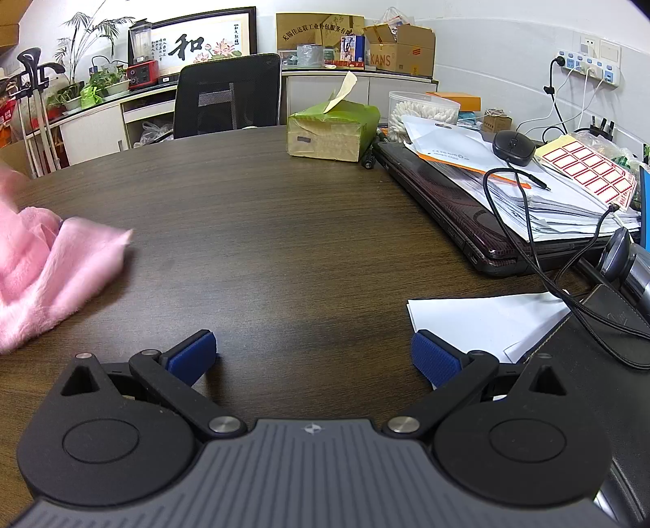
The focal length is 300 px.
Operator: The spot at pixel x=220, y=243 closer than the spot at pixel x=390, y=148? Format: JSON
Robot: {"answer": true}
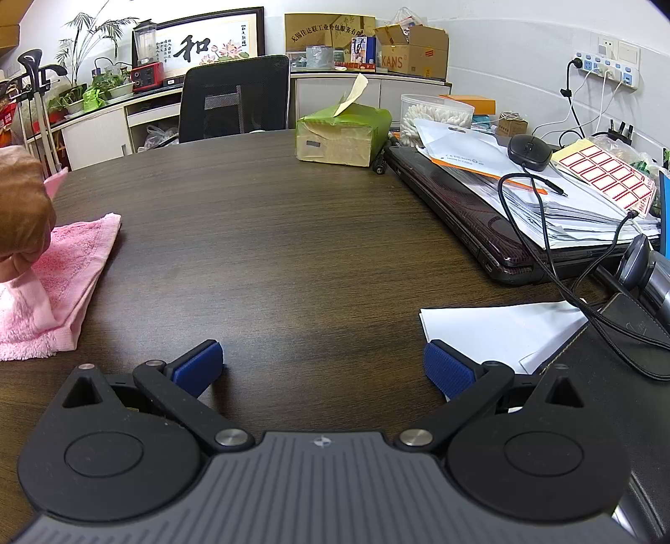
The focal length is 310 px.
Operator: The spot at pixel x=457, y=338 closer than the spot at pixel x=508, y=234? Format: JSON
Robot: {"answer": true}
